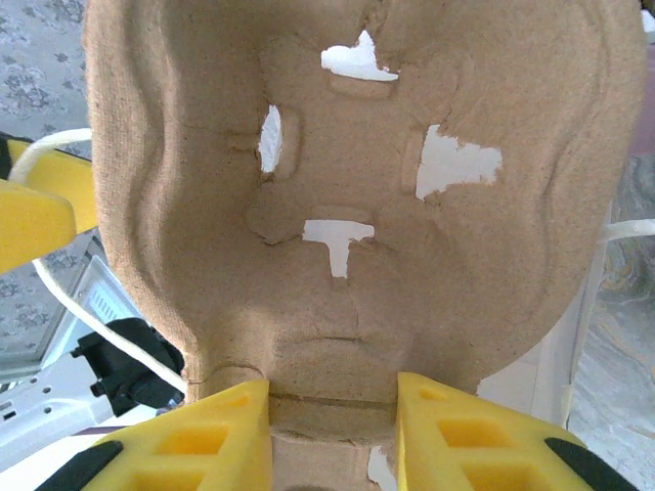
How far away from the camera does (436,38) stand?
8.6 centimetres

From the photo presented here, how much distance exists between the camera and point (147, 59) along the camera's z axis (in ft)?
0.24

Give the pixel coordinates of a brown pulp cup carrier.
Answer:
(348, 184)

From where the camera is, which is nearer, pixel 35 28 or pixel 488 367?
pixel 488 367

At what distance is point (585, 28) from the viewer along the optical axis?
2.77 inches

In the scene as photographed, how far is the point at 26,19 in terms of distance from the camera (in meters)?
0.45

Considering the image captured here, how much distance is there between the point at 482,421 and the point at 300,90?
0.08 m

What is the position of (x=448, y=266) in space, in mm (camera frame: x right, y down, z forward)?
(30, 5, 99)

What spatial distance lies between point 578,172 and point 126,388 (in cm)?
41.4

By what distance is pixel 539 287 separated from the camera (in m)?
0.09

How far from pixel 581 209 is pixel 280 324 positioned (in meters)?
0.07

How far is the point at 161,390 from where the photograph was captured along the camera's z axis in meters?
0.41

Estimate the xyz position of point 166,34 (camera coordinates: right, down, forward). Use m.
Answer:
(-0.029, -0.038, 0.072)

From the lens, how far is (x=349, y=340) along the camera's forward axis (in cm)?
9.1

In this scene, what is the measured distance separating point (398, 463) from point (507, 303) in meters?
0.04

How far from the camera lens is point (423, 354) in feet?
0.31

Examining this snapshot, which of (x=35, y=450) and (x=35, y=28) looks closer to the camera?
(x=35, y=450)

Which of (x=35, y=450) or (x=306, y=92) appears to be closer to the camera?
(x=306, y=92)
